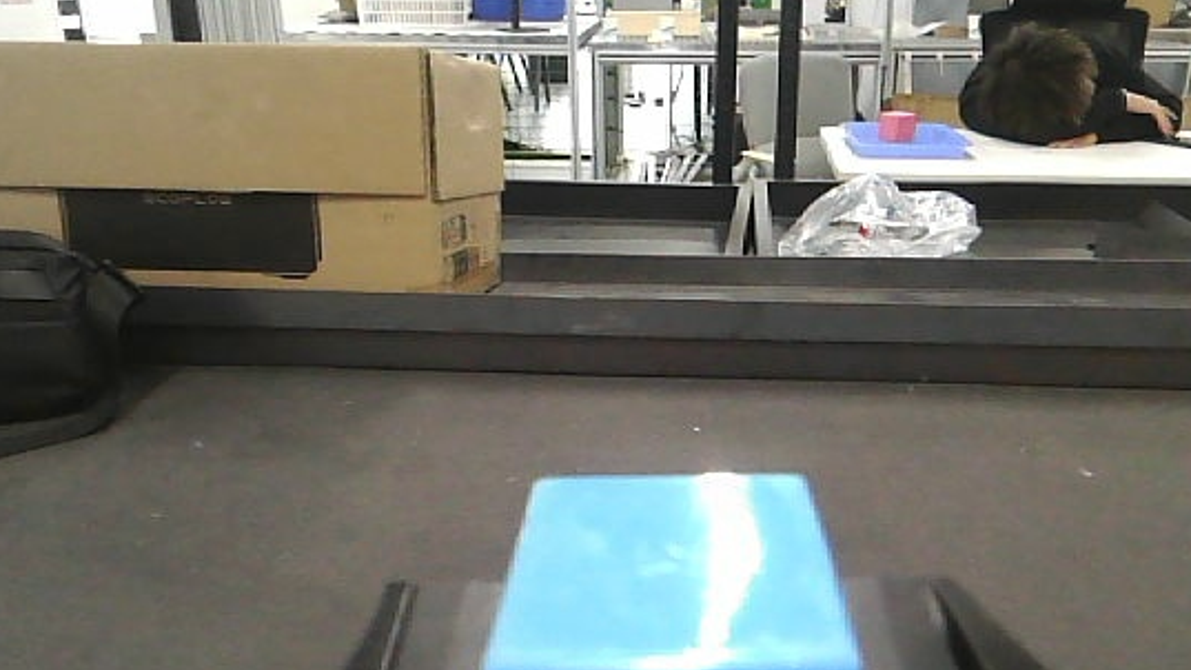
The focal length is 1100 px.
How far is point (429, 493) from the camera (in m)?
0.793
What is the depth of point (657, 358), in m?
0.987
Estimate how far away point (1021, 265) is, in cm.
119.2
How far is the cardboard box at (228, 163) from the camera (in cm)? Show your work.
Real size ≈ 21.1 cm
Endpoints: (228, 284), (229, 44)
Apparent size = sqrt((229 - 228)^2 + (284 - 44)^2) = 240 px
Depth = focal length * real size / apparent size = 1100 * 21.1 / 240 = 96.7 cm
